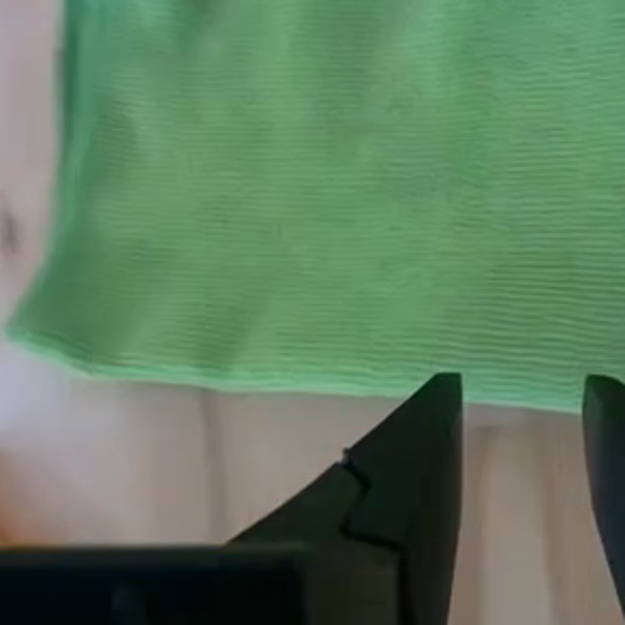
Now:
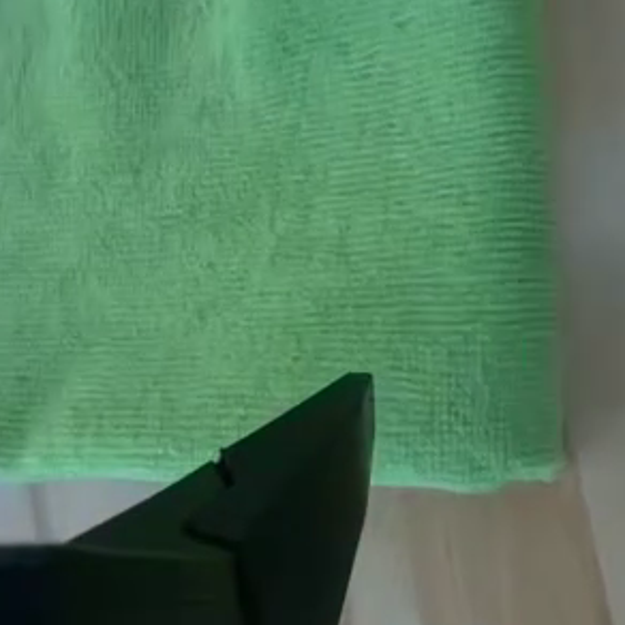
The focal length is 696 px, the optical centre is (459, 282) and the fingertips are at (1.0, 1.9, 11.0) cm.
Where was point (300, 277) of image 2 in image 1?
[475, 241]
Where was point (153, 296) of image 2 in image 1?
[342, 250]
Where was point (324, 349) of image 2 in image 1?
[497, 298]
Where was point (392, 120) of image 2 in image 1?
[560, 125]
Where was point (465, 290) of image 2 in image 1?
[618, 259]
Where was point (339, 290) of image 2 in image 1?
[509, 253]
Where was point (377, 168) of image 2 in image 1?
[546, 160]
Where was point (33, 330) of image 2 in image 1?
[237, 270]
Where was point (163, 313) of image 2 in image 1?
[352, 264]
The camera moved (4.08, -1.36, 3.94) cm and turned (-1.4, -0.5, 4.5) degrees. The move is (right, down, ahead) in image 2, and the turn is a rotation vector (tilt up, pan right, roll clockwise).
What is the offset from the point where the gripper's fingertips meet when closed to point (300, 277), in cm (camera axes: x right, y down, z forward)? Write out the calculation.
In image 1: (475, 241)
Lens distortion: small
Corrected for the turn = (475, 241) rotated by (1.4, 0.5, -4.5) degrees = (477, 223)
Disparity in x = 477 − 300 = 177 px
Pixels from centre = 477 − 459 = 18 px
Depth = (focal length × move right − pixels from centre × move ahead) ÷ disparity = (696 × 4.08 − 18 × 3.94) ÷ 177 = (2839.68 − 70.92) ÷ 177 = 2768.76 ÷ 177 = 15.6 cm
Right of the camera = (x − centre x) × depth ÷ focal length = (300 − 459) × 15.6 ÷ 696 = -3.6 cm
Down from the camera = (y − centre y) × depth ÷ focal length = (277 − 282) × 15.6 ÷ 696 = -0.1 cm
Offset = (right, down, depth) − fingertips = (-3.6, -0.1, 15.6) − (1.0, 1.9, 11.0) = (-4.6, -2.0, 4.6) cm
Would the fingertips close on that exact spot? no
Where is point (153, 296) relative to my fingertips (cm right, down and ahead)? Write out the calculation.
In image 1: (342, 250)
Lens distortion: small
Corrected for the turn = (342, 250) rotated by (1.4, 0.5, -4.5) degrees = (345, 242)
Disparity in x = 345 − 153 = 192 px
Pixels from centre = 345 − 459 = -114 px
Depth = (focal length × move right − pixels from centre × move ahead) ÷ disparity = (696 × 4.08 − (-114) × 3.94) ÷ 192 = (2839.68 − (-449.16)) ÷ 192 = 3288.84 ÷ 192 = 17.1 cm
Right of the camera = (x − centre x) × depth ÷ focal length = (153 − 459) × 17.1 ÷ 696 = -7.5 cm
Down from the camera = (y − centre y) × depth ÷ focal length = (296 − 282) × 17.1 ÷ 696 = 0.3 cm
Offset = (right, down, depth) − fingertips = (-7.5, 0.3, 17.1) − (1.0, 1.9, 11.0) = (-8.5, -1.6, 6.1) cm
Would the fingertips close on that exact spot? no
